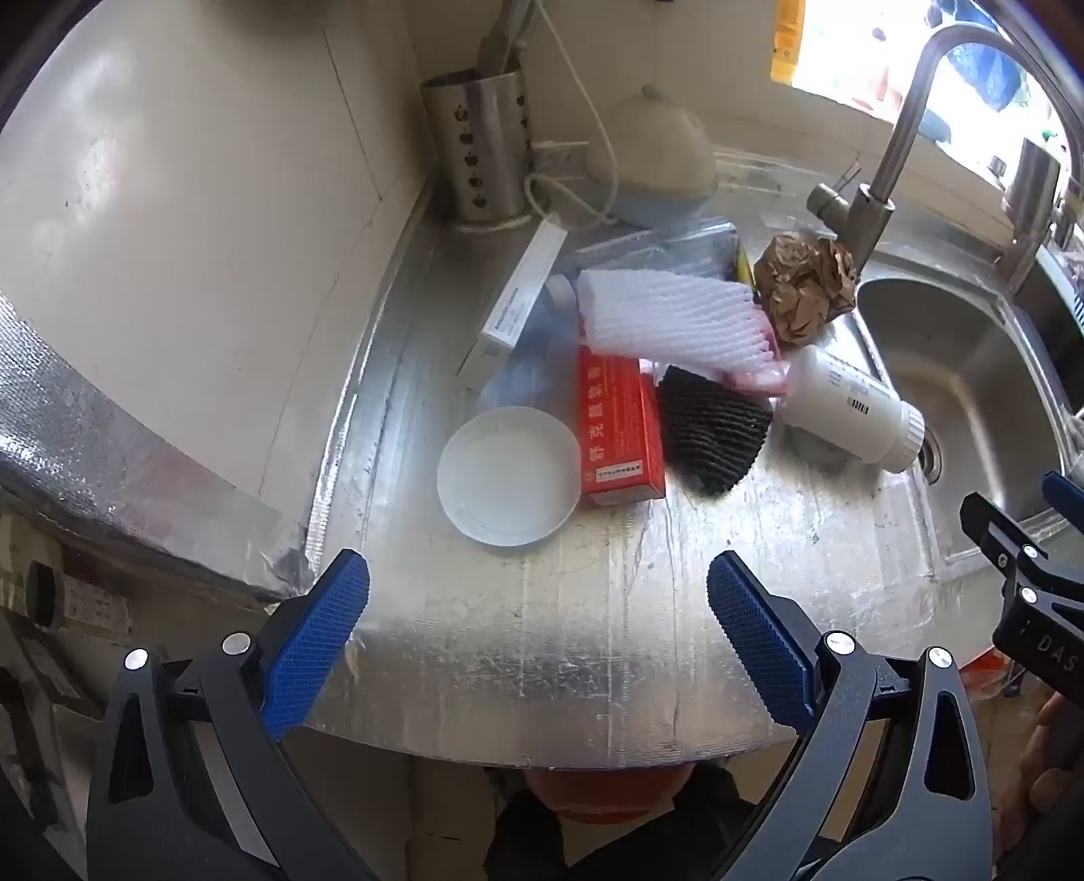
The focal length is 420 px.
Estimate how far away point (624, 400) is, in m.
0.237
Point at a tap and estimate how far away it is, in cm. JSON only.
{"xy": [860, 224], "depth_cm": 28.8}
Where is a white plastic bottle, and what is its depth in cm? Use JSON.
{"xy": [837, 402], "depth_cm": 21.2}
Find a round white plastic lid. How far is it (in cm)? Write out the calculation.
Pixel: (509, 469)
Edge pixels: (508, 407), (508, 546)
Size in the image = 546 − 407 = 139 px
Actual size ≈ 9.3 cm
Depth = focal length × actual size / size in the image = 420 × 9.3 / 139 = 28.1 cm
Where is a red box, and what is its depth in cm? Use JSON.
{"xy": [618, 411], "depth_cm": 23.7}
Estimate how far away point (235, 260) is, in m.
0.142
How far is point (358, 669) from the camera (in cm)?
21.4
